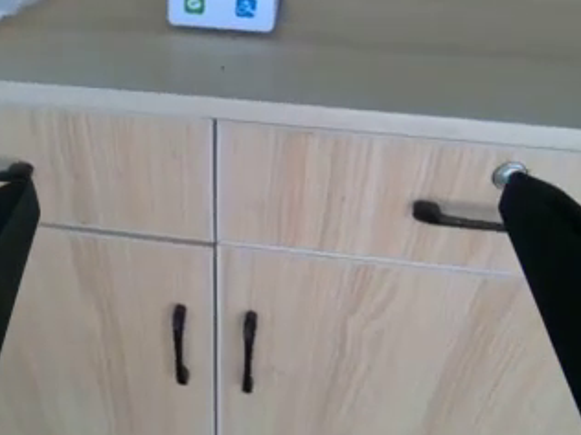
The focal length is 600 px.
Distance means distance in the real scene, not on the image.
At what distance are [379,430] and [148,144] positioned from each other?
381 millimetres

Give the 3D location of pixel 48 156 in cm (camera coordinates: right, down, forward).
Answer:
(-17.2, -4.3, 40.9)

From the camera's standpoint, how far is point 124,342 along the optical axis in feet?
1.745

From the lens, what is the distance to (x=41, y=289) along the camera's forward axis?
495 millimetres

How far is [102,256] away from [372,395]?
0.929ft

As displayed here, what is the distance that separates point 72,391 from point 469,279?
396 millimetres

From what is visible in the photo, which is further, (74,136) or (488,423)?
(488,423)

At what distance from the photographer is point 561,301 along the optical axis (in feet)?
0.356

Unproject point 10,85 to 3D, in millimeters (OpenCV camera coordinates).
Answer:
(-199, -94, 406)

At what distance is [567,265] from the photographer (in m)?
0.107

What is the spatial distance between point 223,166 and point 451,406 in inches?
13.34

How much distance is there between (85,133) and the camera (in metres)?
0.397

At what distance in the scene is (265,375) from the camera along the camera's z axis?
55.3cm

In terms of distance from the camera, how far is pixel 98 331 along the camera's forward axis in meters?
0.525

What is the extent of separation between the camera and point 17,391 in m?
0.595

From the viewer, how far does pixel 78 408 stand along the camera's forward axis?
1.991ft

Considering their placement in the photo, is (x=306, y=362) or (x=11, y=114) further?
(x=306, y=362)

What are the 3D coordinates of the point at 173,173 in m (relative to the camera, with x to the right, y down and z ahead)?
(-0.083, -0.031, 0.416)

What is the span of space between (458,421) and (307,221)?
29.3cm

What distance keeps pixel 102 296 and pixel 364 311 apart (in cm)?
22.0
